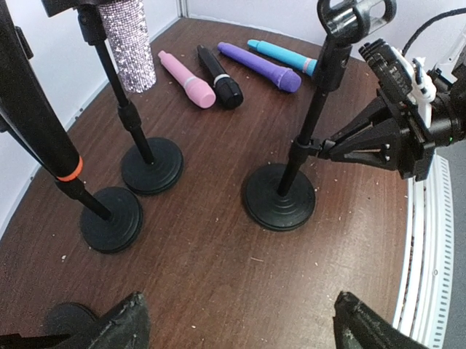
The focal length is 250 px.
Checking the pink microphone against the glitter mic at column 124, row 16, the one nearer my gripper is the glitter mic.
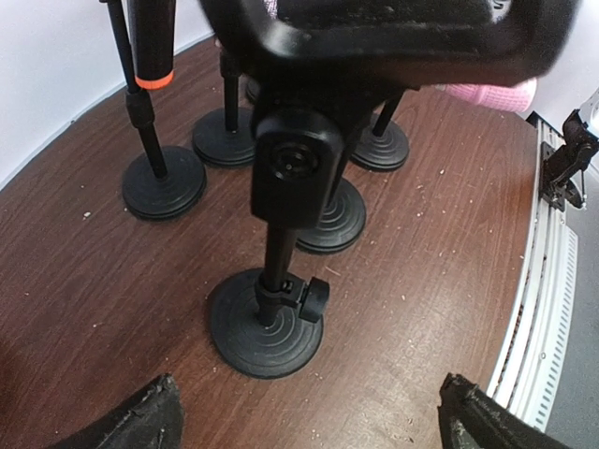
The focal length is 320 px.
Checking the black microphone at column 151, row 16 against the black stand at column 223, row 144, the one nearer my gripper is the black microphone.
